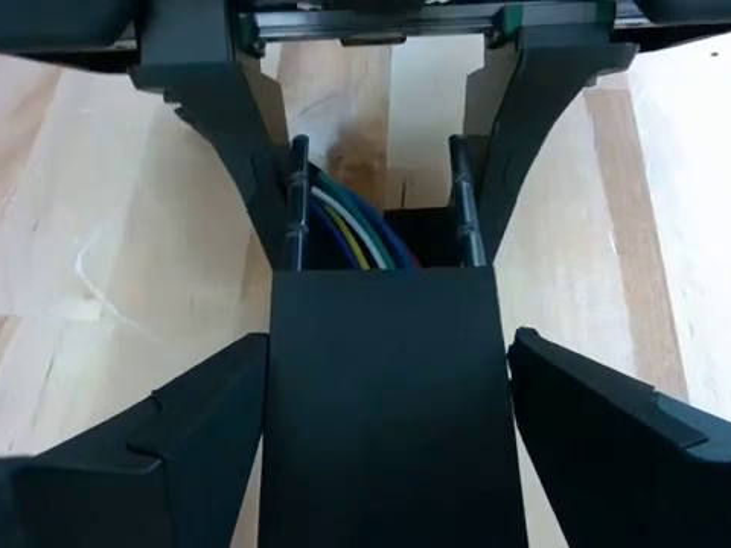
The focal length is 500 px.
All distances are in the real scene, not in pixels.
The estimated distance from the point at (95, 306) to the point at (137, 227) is 3 centimeters.
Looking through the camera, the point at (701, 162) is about 18 centimeters away.
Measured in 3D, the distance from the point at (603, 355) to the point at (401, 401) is 9 centimeters.
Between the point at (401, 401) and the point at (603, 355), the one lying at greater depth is the point at (603, 355).
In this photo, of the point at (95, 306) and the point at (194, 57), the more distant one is the point at (95, 306).
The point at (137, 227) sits 17 centimeters from the camera.
